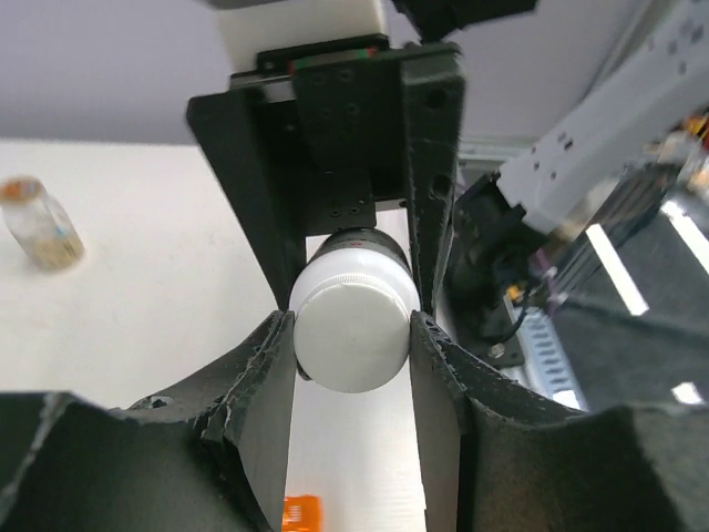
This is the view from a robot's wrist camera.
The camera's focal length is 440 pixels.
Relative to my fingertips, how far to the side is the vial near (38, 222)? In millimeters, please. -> left: 311 millimeters
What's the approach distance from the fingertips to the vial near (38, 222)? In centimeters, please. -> 21.7 centimeters
